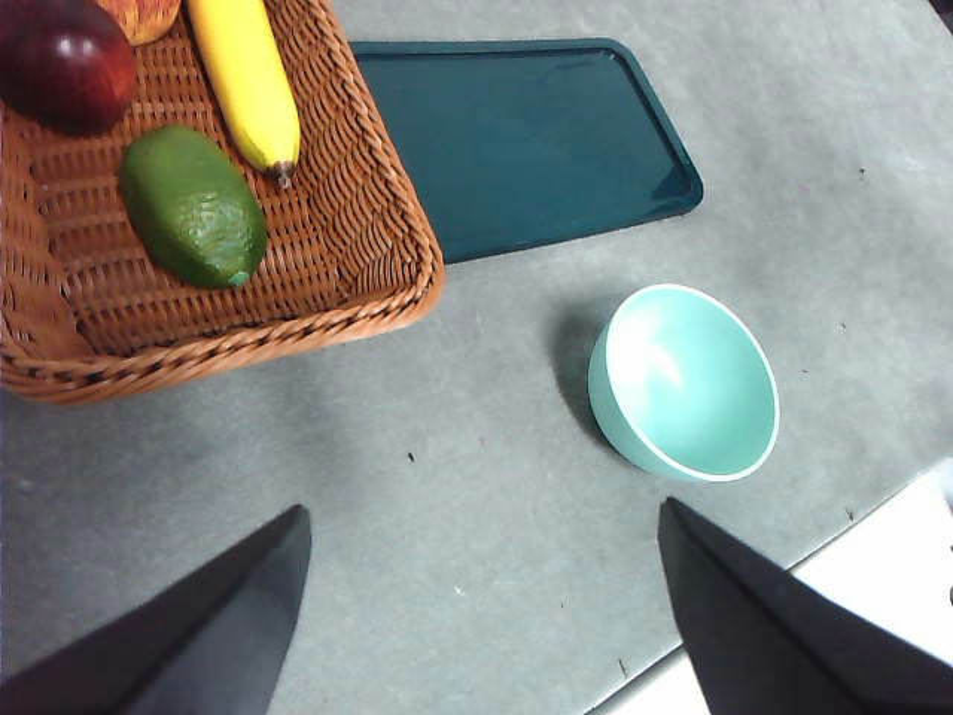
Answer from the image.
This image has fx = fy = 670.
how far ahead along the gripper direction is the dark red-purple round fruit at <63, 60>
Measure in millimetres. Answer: 222 millimetres
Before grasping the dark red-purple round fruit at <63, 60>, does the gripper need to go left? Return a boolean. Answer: true
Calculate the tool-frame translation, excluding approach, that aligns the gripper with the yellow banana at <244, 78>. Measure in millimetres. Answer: 128 millimetres to the left; 84 millimetres up
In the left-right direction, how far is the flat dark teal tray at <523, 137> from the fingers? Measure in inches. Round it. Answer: 1 inch right
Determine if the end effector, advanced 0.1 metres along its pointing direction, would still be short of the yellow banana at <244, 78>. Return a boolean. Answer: true
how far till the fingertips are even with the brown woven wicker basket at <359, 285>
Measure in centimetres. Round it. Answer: 26 centimetres
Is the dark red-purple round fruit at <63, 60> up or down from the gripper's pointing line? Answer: up
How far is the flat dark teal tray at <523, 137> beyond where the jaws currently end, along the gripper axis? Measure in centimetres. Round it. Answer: 41 centimetres
